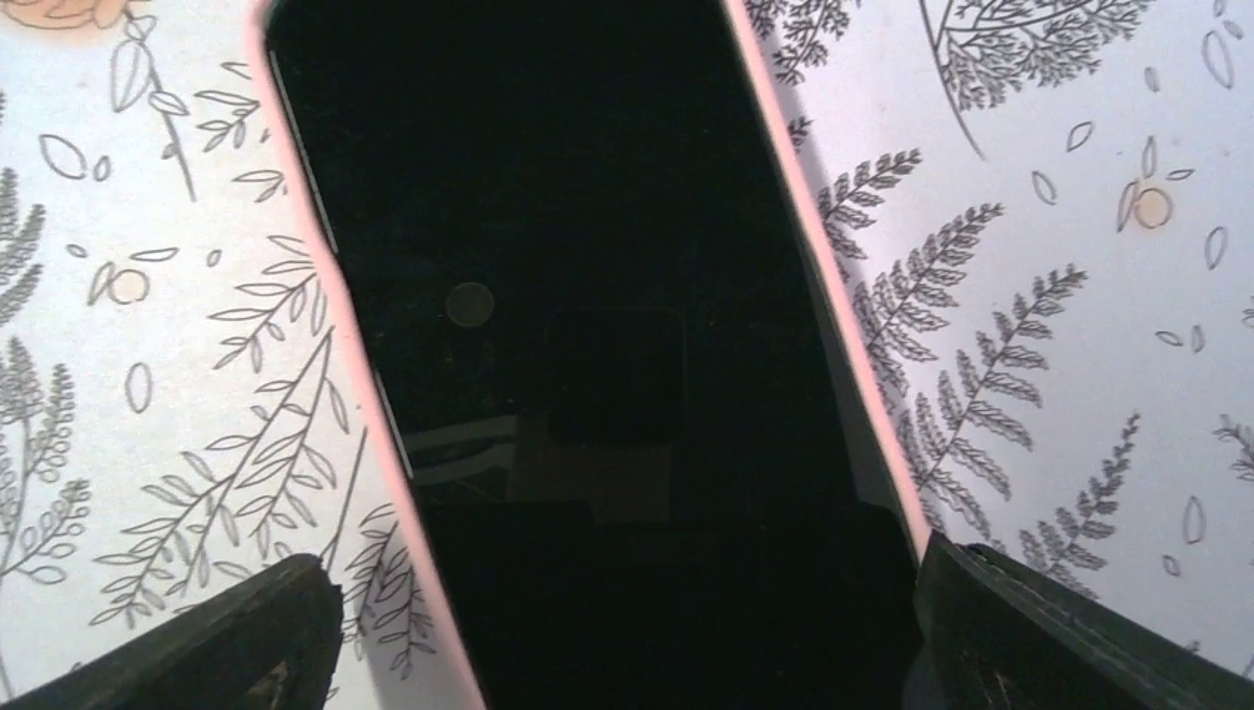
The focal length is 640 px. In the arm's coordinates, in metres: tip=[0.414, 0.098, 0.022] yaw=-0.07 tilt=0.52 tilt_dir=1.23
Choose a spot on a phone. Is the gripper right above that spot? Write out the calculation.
Phone: at (555, 200)
Spot straight below the gripper: (635, 571)
Gap right in the image: about -0.012 m
Gap up in the image: about 0.061 m
Image right, in the arm's axes = (cos(yaw), sin(yaw)) = (cos(-0.07), sin(-0.07)) = (0.998, -0.070)
Image up, in the arm's axes = (-sin(yaw), cos(yaw)) = (0.070, 0.998)
Move = gap right * image right + gap up * image up = -0.012 * (0.998, -0.070) + 0.061 * (0.070, 0.998) = (-0.008, 0.062) m
Goal = tip + move = (0.414, 0.098) + (-0.008, 0.062) = (0.406, 0.160) m
Distance to move = sqrt((-0.008)^2 + 0.062^2) = 0.063 m
Lined up (within 0.02 m)? 0.063 >= 0.02, so no
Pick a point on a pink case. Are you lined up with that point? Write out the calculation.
Pink case: at (821, 255)
Spot straight below the gripper: (635, 571)
Gap right in the image: about 0.033 m
Gap up in the image: about 0.052 m
Image right, in the arm's axes = (cos(yaw), sin(yaw)) = (cos(-0.07), sin(-0.07)) = (0.998, -0.070)
Image up, in the arm's axes = (-sin(yaw), cos(yaw)) = (0.070, 0.998)
Move = gap right * image right + gap up * image up = 0.033 * (0.998, -0.070) + 0.052 * (0.070, 0.998) = (0.037, 0.050) m
Goal = tip + move = (0.414, 0.098) + (0.037, 0.050) = (0.451, 0.148) m
Distance to move = sqrt(0.037^2 + 0.050^2) = 0.062 m
Lined up (within 0.02 m)? 0.062 >= 0.02, so no
